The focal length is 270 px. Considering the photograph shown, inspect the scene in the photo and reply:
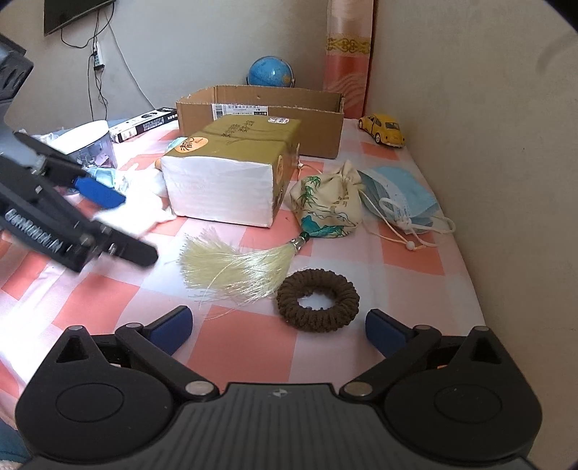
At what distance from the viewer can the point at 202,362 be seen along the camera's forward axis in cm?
13.2

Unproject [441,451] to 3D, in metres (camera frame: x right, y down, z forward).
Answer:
(0.029, 0.037, 0.032)

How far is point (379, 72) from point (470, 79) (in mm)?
543

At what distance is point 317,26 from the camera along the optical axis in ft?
3.027

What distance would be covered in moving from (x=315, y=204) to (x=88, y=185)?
0.640 ft

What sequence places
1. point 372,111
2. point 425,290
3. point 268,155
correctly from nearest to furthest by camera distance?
1. point 425,290
2. point 268,155
3. point 372,111

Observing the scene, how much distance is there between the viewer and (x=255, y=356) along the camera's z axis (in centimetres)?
13.7

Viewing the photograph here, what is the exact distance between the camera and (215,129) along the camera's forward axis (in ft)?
0.779

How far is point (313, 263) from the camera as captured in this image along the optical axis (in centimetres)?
19.2

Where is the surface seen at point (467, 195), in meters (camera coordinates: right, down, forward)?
(0.183, -0.052, 0.214)

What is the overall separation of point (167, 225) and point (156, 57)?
4.736 feet

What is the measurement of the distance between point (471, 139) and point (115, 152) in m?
0.506

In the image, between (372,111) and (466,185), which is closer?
(466,185)

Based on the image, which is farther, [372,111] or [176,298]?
[372,111]

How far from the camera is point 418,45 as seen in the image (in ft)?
1.035

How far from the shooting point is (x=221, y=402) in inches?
2.00

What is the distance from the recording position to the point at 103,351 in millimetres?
70

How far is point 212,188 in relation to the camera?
20.5 centimetres

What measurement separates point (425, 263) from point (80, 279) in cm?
27.6

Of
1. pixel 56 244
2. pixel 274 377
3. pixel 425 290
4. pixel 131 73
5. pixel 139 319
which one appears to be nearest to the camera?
pixel 56 244

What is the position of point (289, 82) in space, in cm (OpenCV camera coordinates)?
(3.6, -71.8, 100.3)

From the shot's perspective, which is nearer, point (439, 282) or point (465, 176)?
point (439, 282)

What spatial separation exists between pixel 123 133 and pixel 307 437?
0.530 meters
